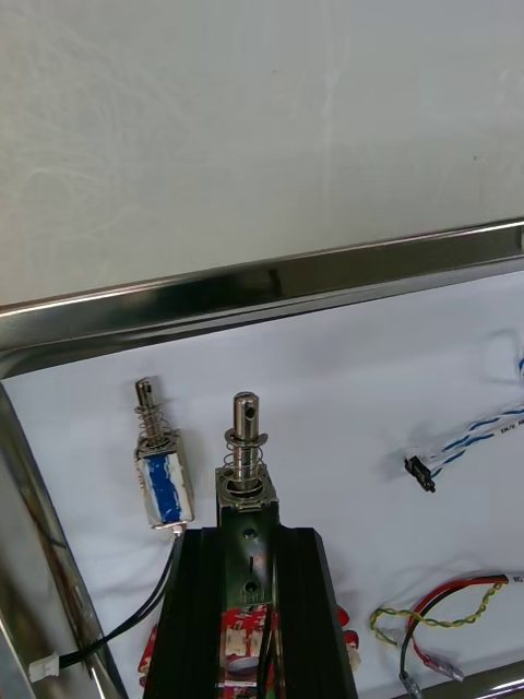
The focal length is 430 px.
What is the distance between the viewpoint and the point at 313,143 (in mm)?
137

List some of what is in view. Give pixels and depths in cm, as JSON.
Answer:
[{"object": "metal tray", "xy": [272, 286], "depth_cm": 11.6}]

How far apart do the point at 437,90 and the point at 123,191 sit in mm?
107

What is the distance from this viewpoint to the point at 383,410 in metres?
0.166

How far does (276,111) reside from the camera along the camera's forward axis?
0.437 ft

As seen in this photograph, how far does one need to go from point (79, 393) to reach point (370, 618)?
0.168 m

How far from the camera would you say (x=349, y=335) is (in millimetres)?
155

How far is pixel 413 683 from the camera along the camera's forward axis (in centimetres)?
21.3

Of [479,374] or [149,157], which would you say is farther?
[479,374]

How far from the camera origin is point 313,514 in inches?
6.92

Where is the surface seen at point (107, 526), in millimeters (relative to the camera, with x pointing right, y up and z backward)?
(-55, -72, -163)

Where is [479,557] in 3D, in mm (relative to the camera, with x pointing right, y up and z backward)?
(106, -101, -197)

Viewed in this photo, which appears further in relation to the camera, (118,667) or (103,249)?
(118,667)

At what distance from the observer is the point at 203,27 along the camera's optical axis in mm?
124

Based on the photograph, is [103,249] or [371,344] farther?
[371,344]

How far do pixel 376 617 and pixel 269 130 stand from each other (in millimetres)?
210

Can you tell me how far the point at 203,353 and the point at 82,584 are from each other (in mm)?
107

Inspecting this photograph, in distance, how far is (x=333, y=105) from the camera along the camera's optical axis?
13.5 cm
